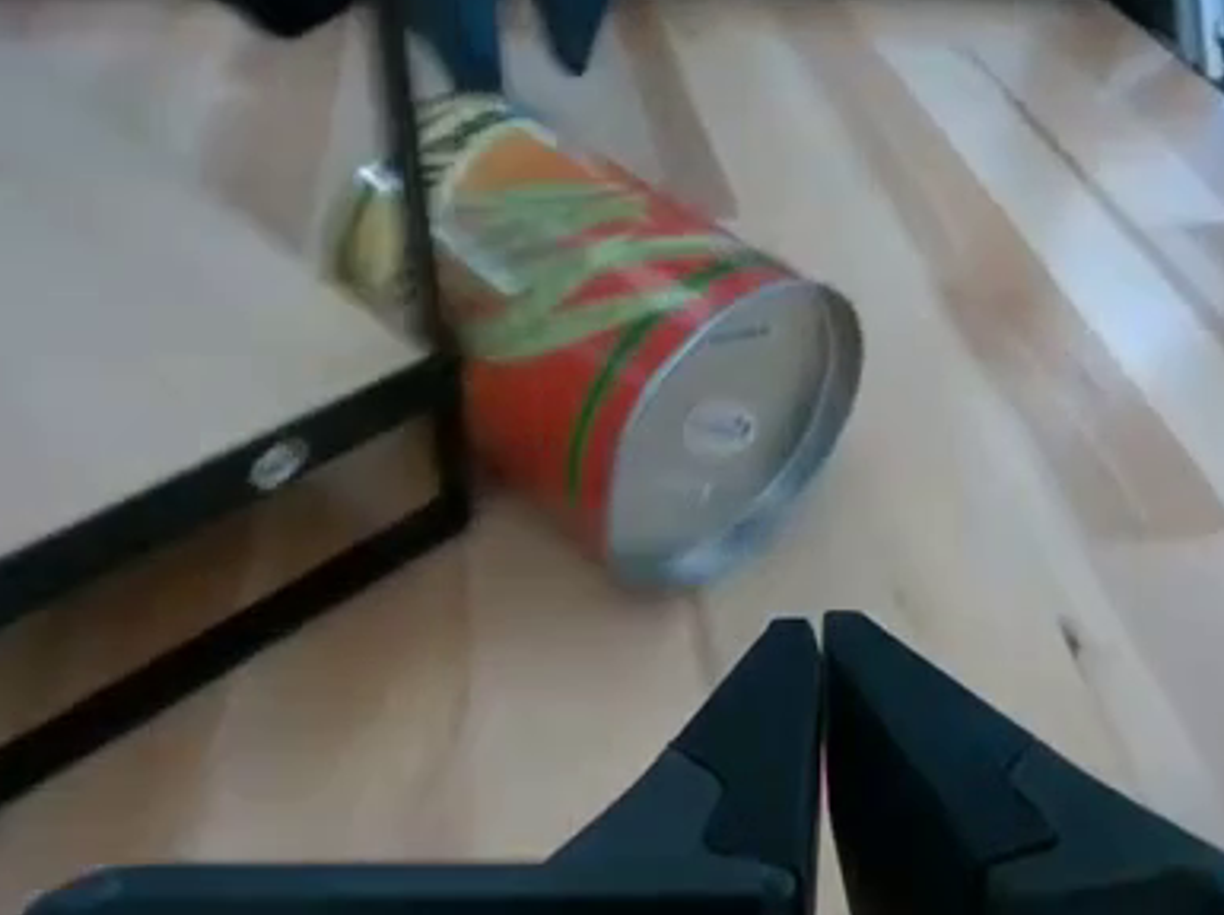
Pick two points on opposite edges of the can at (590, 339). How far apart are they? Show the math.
True size ≈ 6.2 cm
Edges: (509, 480), (670, 202)
Apparent size = √((670 - 509)² + (480 - 202)²) = 321 px
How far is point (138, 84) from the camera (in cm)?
36.7
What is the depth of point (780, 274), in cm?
19.0
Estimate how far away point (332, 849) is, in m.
0.169
